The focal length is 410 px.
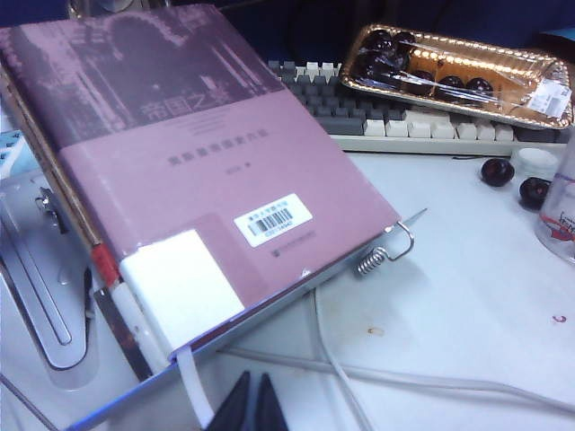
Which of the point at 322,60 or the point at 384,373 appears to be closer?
the point at 384,373

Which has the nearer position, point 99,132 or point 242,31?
point 99,132

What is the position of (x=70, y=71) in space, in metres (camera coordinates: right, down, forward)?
(-0.125, -0.081, 0.229)

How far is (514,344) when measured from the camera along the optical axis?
25.0 centimetres

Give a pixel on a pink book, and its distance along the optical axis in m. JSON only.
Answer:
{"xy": [181, 171], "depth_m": 0.210}

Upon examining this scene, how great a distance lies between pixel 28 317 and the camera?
0.26 meters

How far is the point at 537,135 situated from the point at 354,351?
0.32 m

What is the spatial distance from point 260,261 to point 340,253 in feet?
0.14

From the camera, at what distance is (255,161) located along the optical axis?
0.749 feet

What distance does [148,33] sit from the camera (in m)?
0.26

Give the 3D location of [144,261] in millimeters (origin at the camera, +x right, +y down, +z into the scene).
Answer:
(-66, 20, 179)

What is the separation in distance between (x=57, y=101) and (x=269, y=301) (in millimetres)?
153

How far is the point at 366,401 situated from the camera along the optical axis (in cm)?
21.9

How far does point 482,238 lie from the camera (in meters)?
0.33

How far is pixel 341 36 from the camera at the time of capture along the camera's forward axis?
23.42 inches

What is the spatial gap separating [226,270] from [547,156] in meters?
0.36

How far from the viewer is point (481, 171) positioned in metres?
0.40

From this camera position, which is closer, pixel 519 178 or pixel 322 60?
pixel 519 178
